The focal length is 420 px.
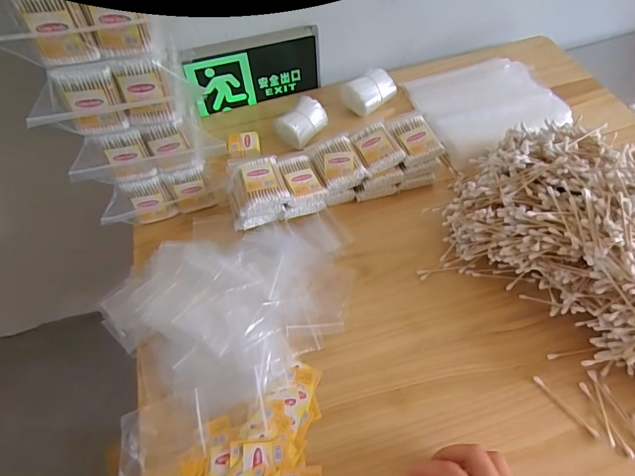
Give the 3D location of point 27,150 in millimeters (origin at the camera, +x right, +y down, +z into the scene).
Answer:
(-751, -226, 1088)

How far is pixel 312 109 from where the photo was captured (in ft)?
2.14

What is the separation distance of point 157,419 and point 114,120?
1.086ft

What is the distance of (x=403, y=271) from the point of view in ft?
1.70

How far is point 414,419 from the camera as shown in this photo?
1.377 feet

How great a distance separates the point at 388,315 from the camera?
0.49 m

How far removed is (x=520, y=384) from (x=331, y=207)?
0.31 meters

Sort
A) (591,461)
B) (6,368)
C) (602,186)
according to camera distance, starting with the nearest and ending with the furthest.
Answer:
(591,461)
(602,186)
(6,368)

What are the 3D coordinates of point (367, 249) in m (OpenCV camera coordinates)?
(0.064, 0.015, 0.536)

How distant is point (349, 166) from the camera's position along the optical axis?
549 millimetres

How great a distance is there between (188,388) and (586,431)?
0.40 meters

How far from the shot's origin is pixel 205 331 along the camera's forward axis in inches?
17.89

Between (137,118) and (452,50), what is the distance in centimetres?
61.4

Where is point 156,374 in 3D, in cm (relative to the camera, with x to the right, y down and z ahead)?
(-17.9, 15.2, 46.7)

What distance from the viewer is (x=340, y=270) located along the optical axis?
523mm

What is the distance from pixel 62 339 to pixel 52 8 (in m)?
0.95

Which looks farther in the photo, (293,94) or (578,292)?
(293,94)

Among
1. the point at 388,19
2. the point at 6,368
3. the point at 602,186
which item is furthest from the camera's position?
the point at 6,368

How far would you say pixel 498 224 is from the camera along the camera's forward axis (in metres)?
0.47

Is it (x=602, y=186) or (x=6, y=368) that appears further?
(x=6, y=368)

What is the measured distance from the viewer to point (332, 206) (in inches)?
22.82

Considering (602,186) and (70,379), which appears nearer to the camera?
(602,186)

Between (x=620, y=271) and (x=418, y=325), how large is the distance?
0.659 feet
